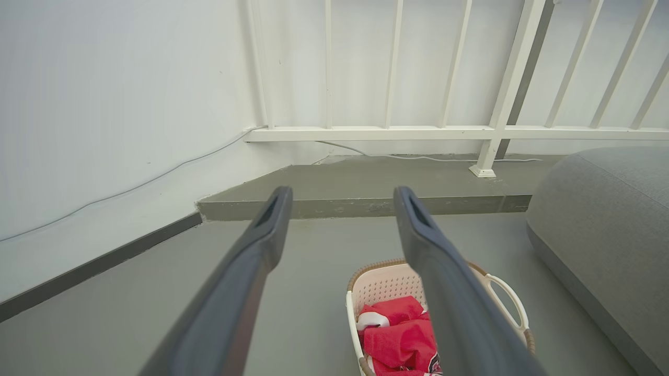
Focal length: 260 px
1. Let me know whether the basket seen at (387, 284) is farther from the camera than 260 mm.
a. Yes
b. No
a
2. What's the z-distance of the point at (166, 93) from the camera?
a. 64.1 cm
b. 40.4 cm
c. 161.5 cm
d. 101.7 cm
a
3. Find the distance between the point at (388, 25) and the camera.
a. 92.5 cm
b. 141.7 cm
a
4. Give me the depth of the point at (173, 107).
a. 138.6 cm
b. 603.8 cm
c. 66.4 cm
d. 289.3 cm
c
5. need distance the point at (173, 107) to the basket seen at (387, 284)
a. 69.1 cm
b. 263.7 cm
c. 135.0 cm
a
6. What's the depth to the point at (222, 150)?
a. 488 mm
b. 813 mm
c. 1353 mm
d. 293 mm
b
